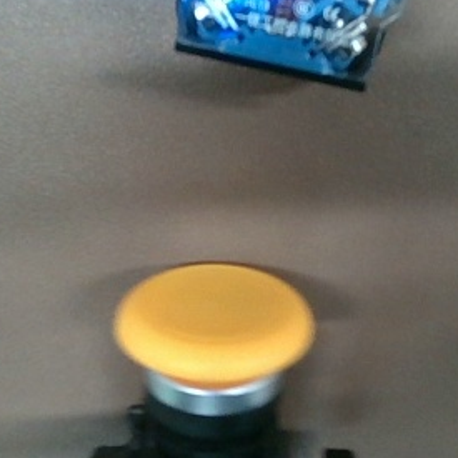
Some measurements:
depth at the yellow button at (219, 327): 0.12 metres
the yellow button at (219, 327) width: 0.04 metres
